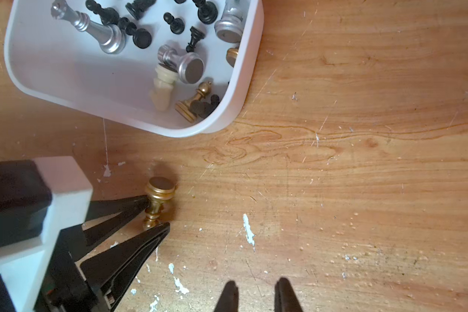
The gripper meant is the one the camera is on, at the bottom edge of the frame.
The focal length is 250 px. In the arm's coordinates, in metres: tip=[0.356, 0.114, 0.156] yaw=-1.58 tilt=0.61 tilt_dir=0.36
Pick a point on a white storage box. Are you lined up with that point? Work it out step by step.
White storage box: at (60, 67)
Going straight down, the gripper lands at: (296, 225)
Offset right in the image ≈ -0.265 m
Offset up in the image ≈ 0.157 m
Image right, in the arm's axes = (cos(yaw), sin(yaw)) = (cos(-1.58), sin(-1.58)) = (-0.009, -1.000)
Image up, in the arm's axes = (-sin(yaw), cos(yaw)) = (1.000, -0.009)
Move = offset right × image right + offset up × image up = -0.265 × (-0.009, -1.000) + 0.157 × (1.000, -0.009) = (0.159, 0.264) m
New position = tip + move = (0.356, 0.114) + (0.159, 0.264) = (0.515, 0.378) m
Length of the move = √(0.159² + 0.264²) = 0.308 m
Lined up (within 0.02 m)? 0.308 ≥ 0.02, so no
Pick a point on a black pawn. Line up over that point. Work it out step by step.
Black pawn: at (207, 8)
Going straight down, the gripper lands at: (296, 225)
Offset right in the image ≈ -0.086 m
Offset up in the image ≈ 0.199 m
Image right, in the arm's axes = (cos(yaw), sin(yaw)) = (cos(-1.58), sin(-1.58)) = (-0.009, -1.000)
Image up, in the arm's axes = (-sin(yaw), cos(yaw)) = (1.000, -0.009)
Move = offset right × image right + offset up × image up = -0.086 × (-0.009, -1.000) + 0.199 × (1.000, -0.009) = (0.200, 0.084) m
New position = tip + move = (0.356, 0.114) + (0.200, 0.084) = (0.556, 0.198) m
Length of the move = √(0.200² + 0.084²) = 0.217 m
Lined up to begin with (within 0.02 m)? 0.217 ≥ 0.02, so no
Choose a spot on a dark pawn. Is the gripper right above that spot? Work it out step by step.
Dark pawn: at (196, 34)
Going straight down, the gripper lands at: (296, 225)
Offset right in the image ≈ -0.097 m
Offset up in the image ≈ 0.175 m
Image right, in the arm's axes = (cos(yaw), sin(yaw)) = (cos(-1.58), sin(-1.58)) = (-0.009, -1.000)
Image up, in the arm's axes = (-sin(yaw), cos(yaw)) = (1.000, -0.009)
Move = offset right × image right + offset up × image up = -0.097 × (-0.009, -1.000) + 0.175 × (1.000, -0.009) = (0.176, 0.095) m
New position = tip + move = (0.356, 0.114) + (0.176, 0.095) = (0.532, 0.209) m
Length of the move = √(0.176² + 0.095²) = 0.200 m
Lined up (within 0.02 m)? 0.200 ≥ 0.02, so no
